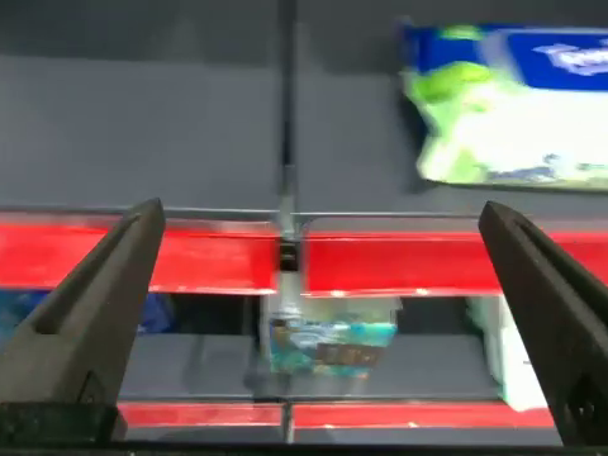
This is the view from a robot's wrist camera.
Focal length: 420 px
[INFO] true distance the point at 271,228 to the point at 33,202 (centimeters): 13.3
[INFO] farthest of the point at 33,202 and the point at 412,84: point at 412,84
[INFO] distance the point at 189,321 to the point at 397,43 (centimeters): 41.8
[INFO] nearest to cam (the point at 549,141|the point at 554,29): point at 549,141
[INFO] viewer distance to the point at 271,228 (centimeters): 22.4
